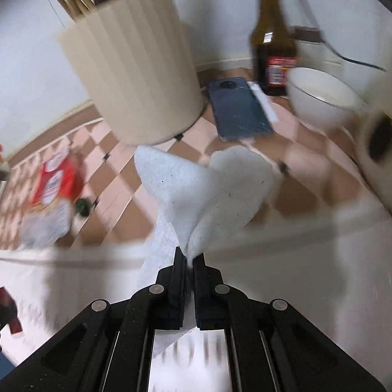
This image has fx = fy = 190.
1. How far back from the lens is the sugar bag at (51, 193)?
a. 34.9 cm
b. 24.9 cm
b. 24.9 cm
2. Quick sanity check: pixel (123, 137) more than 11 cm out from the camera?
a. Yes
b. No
a. Yes
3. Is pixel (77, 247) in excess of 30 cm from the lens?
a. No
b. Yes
a. No
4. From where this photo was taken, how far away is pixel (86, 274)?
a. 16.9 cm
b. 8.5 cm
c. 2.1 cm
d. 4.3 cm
a. 16.9 cm
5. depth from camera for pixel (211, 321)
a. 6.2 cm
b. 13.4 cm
a. 6.2 cm
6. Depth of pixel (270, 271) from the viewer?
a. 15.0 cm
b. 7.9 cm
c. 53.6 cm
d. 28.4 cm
a. 15.0 cm
